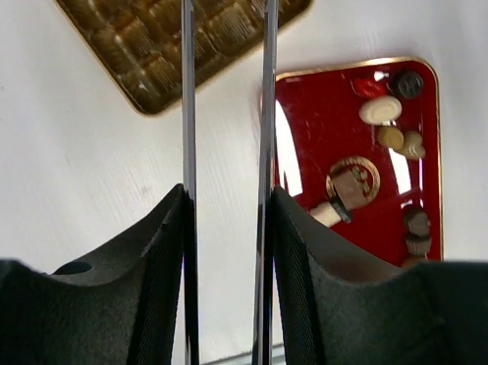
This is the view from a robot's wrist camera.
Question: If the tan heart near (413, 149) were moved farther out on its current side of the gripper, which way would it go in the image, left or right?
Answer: right

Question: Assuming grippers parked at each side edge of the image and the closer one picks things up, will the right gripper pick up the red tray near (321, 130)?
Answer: yes

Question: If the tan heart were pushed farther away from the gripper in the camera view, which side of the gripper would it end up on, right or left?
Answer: right

